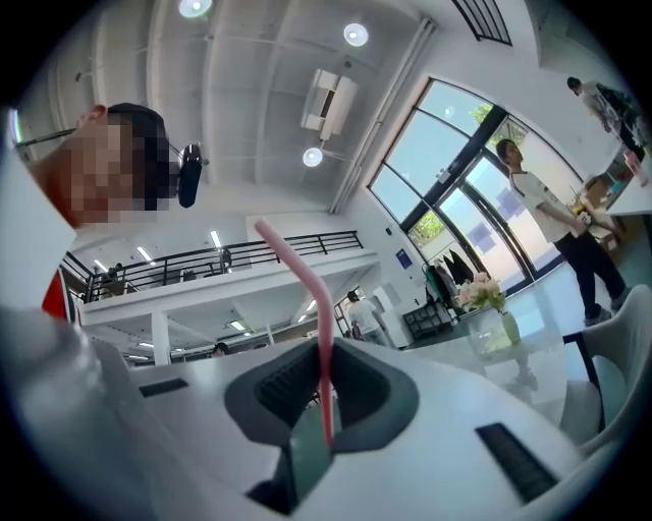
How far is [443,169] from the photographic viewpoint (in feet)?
8.306

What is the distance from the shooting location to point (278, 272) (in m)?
3.112

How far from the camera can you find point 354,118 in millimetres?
3527

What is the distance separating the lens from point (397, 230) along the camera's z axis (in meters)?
3.652

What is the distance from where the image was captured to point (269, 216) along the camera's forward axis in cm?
432.4

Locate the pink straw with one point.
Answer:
(322, 335)

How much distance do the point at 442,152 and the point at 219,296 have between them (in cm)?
546.8

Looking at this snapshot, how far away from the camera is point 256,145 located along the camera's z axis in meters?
3.600

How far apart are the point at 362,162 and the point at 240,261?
4.291m

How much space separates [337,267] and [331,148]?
12.210 feet

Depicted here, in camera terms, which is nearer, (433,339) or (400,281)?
(433,339)

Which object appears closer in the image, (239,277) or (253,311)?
(239,277)

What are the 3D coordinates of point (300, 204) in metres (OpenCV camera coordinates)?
(-0.910, -1.851, 4.866)

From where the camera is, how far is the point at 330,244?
14.221 ft

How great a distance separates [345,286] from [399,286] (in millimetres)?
2355

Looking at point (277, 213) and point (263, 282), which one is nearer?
point (263, 282)

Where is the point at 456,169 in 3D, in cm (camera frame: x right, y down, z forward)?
(259.9, -182.3, 227.5)

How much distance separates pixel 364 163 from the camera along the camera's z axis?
4029 millimetres
